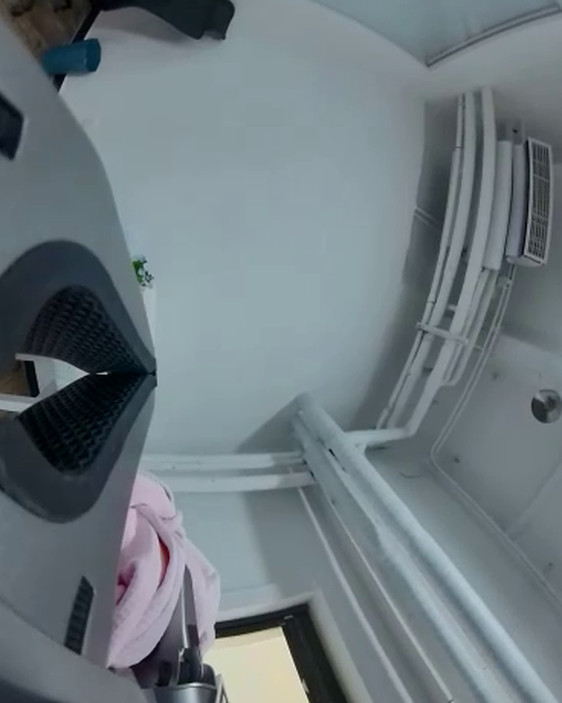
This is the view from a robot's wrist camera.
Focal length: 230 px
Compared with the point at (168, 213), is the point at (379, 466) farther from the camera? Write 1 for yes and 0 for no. 1
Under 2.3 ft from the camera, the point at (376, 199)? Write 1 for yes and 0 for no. 0
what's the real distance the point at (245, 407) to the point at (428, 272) 5.9 ft
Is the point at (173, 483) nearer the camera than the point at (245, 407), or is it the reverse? the point at (173, 483)
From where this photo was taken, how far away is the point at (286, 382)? 5.3 ft
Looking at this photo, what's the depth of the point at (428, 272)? 5.6 ft
